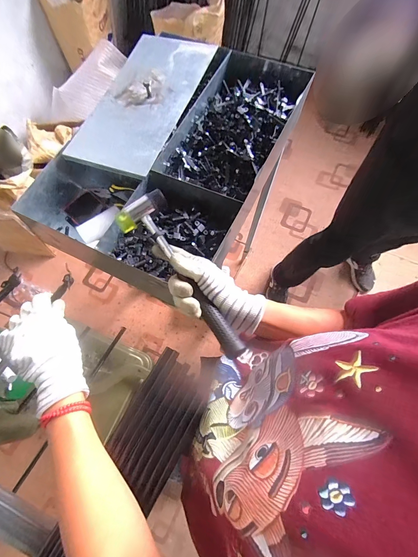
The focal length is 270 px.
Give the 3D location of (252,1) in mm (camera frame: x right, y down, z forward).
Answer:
(266, -1877, 2096)

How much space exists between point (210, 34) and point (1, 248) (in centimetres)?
155.6

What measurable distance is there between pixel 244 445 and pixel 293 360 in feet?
0.277

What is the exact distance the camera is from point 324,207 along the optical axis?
160.7 centimetres

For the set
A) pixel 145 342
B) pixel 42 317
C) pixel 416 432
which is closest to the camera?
pixel 416 432

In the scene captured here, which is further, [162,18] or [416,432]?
[162,18]

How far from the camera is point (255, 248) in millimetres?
1543

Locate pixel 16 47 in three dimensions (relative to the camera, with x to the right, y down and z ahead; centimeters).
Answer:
(-99.8, -116.6, 140.5)

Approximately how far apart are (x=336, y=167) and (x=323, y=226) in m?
0.497

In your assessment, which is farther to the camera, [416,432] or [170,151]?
[170,151]

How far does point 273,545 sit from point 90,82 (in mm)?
1991

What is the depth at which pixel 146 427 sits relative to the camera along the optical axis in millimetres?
320

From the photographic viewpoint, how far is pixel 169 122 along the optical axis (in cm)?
59.6

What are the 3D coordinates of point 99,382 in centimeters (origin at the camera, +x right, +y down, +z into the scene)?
(-45.5, 43.3, 103.8)

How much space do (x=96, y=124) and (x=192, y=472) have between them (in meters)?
0.682

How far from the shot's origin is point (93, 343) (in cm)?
115.1

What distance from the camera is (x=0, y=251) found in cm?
145.6

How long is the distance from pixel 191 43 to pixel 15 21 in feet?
4.331

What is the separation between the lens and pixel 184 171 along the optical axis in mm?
622

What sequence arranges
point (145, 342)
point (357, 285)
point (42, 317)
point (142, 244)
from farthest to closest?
point (357, 285) → point (145, 342) → point (142, 244) → point (42, 317)

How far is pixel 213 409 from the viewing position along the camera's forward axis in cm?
28.4

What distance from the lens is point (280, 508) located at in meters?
0.157

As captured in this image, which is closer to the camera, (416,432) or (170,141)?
(416,432)
